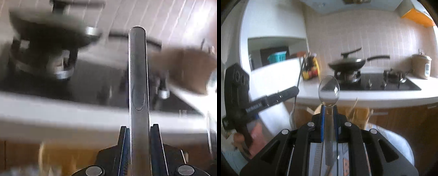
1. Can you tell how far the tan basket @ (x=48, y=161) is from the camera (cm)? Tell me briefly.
Its depth is about 26.1 cm.
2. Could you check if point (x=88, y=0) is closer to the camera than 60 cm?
No
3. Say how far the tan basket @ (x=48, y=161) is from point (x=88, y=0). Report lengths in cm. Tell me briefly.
Straight line: 76.5 cm.
